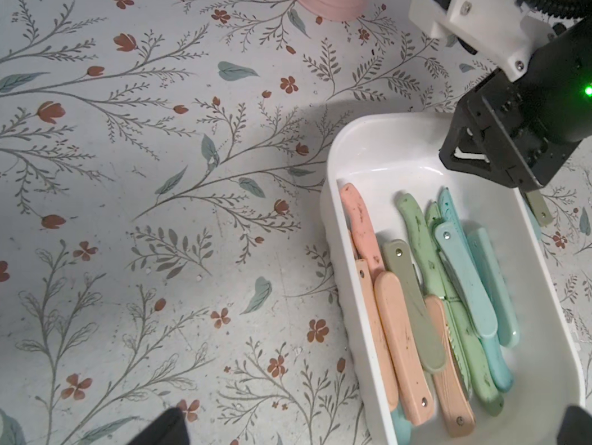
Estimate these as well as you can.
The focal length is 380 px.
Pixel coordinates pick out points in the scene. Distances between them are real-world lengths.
what is distance between pixel (x=248, y=197) and pixel (x=266, y=352)
Roughly is fine.
=> roughly 11 centimetres
Would you say pixel (x=248, y=197) sits under 49 centimetres away from the camera? True or false?
=> true
What's the range from the camera to pixel (x=512, y=244)? Roughly is fine.
=> roughly 28 centimetres
In the actual world, pixel (x=531, y=157) is how far from pixel (x=117, y=356)? Roughly is fine.
=> roughly 27 centimetres
